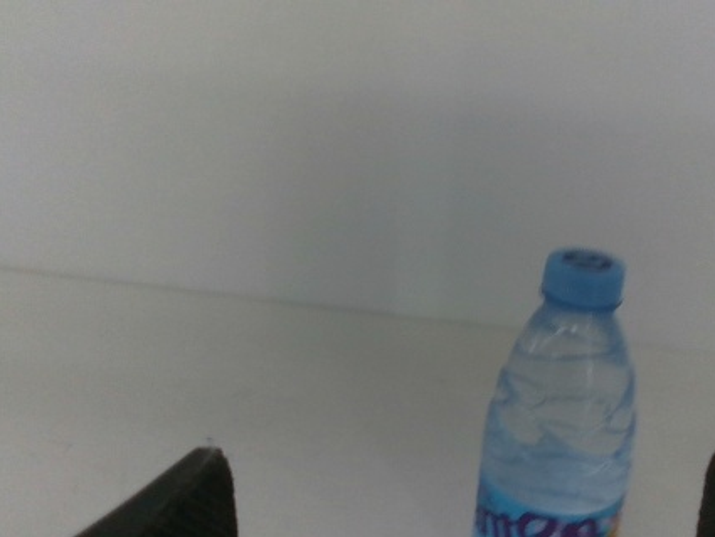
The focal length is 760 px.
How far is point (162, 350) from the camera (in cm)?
53.5
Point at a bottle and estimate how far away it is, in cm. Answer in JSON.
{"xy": [562, 440], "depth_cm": 30.9}
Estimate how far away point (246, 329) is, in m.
0.575
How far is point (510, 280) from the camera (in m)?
0.587
